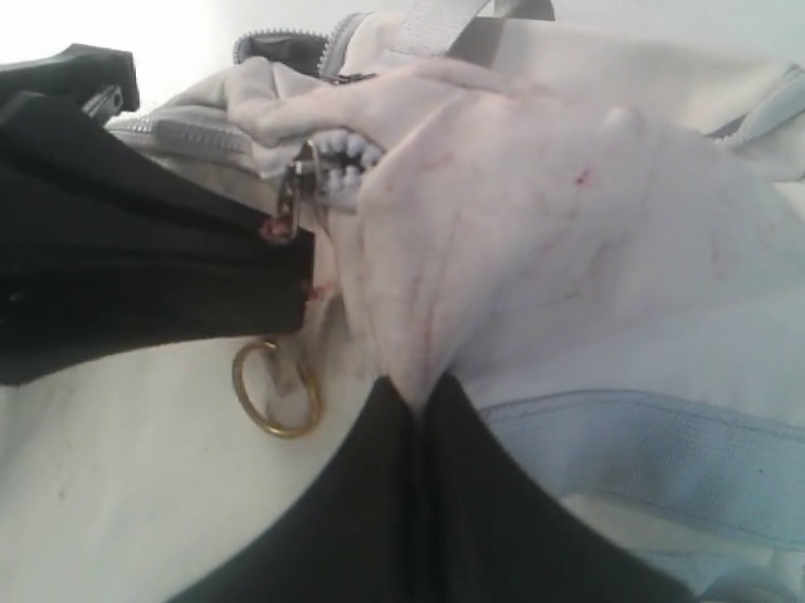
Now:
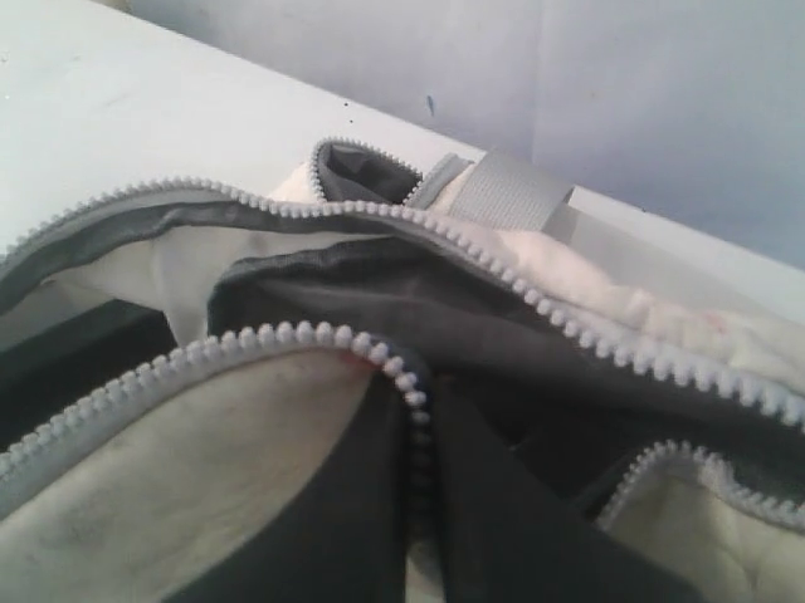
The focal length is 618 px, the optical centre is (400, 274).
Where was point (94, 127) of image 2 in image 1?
out of view
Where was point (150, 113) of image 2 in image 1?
out of view
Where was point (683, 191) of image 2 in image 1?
out of view
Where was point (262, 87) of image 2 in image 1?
out of view
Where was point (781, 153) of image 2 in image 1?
out of view
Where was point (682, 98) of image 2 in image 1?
out of view
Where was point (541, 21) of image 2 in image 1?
out of view
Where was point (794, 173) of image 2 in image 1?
out of view
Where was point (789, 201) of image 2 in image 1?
out of view
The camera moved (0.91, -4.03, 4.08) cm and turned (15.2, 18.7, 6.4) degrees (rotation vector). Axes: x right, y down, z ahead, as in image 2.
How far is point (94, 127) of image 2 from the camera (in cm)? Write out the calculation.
Match in image 1: out of view, so can't triangulate
Estimated depth ≈ 39.0 cm
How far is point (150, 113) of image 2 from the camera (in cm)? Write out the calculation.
Match in image 1: out of view, so can't triangulate
Estimated depth ≈ 39.2 cm
